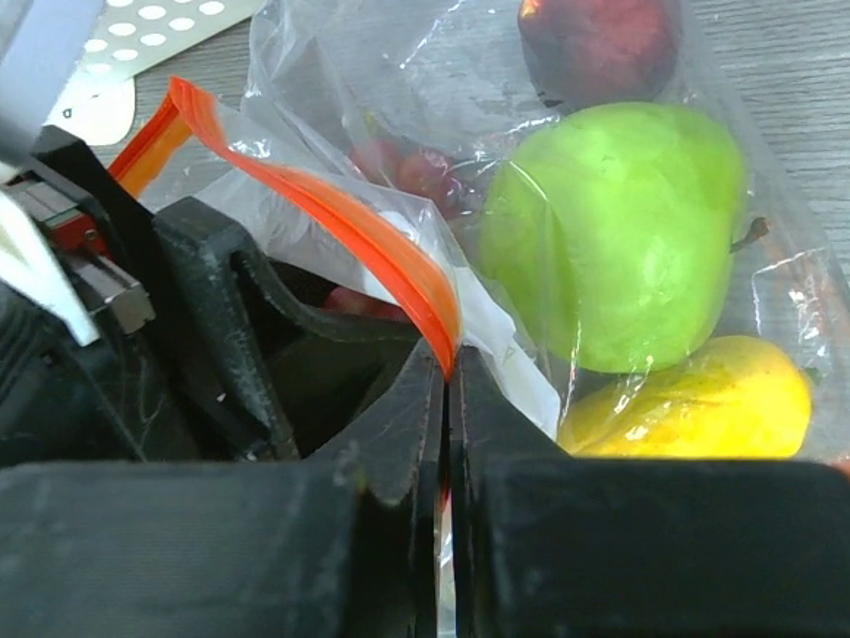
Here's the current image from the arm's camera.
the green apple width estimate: 0.068 m
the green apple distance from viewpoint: 0.162 m
